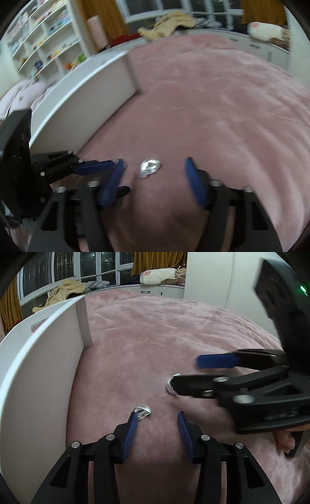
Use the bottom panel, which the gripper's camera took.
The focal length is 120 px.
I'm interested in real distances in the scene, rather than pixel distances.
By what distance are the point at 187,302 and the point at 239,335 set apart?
304 millimetres

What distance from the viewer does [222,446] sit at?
2.58 inches

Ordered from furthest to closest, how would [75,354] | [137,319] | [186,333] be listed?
1. [137,319]
2. [186,333]
3. [75,354]

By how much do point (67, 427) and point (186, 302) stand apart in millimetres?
563

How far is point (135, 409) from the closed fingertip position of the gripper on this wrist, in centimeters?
2.6

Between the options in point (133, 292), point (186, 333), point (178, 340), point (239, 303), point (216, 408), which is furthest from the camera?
point (239, 303)

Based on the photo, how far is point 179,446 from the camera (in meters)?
0.100

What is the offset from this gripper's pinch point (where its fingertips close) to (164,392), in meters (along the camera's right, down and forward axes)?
(0.009, -0.027, 0.005)

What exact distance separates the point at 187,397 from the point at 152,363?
0.067m

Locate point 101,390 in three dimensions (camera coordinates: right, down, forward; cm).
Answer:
(-6.6, 0.6, 13.2)

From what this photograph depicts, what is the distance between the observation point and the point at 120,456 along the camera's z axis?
6.2 centimetres

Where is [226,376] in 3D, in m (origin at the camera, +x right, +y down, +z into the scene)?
(0.050, -0.006, 0.074)

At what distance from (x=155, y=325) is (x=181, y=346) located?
0.092m

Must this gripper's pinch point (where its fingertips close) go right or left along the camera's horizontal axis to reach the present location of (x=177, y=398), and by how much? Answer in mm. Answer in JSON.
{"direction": "right", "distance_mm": 24}

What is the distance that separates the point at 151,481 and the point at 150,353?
16.3 cm

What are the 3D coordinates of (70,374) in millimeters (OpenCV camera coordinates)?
(-114, -15, 127)

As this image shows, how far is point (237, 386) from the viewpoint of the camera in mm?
64

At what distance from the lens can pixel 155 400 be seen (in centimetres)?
12.9

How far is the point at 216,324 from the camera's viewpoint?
262 mm

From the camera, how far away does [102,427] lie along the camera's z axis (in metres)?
0.106

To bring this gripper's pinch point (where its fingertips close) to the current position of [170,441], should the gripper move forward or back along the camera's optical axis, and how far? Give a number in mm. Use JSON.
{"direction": "back", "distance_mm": 28}

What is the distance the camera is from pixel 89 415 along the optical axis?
0.112 meters

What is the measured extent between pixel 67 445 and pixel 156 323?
0.276m

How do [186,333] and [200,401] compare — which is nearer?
[200,401]

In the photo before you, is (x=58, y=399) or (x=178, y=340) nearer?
(x=58, y=399)

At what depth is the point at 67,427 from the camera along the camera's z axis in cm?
10.0
